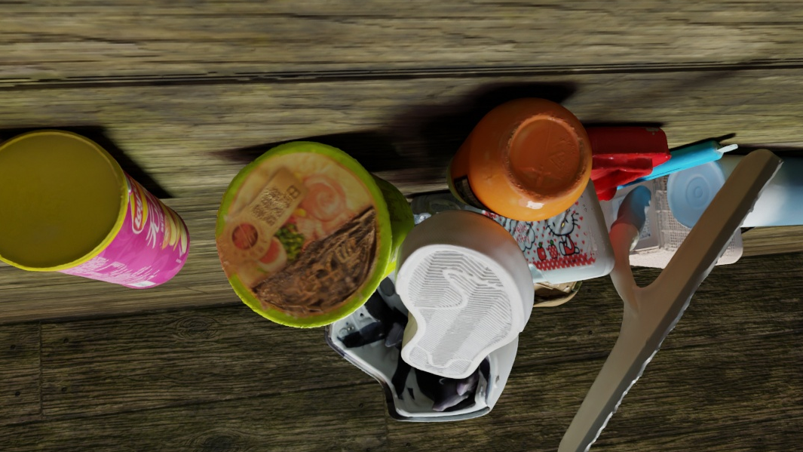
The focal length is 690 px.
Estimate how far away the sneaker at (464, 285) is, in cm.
48.6
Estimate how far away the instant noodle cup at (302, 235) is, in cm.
47.2
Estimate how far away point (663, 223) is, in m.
0.625
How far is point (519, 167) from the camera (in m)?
0.386
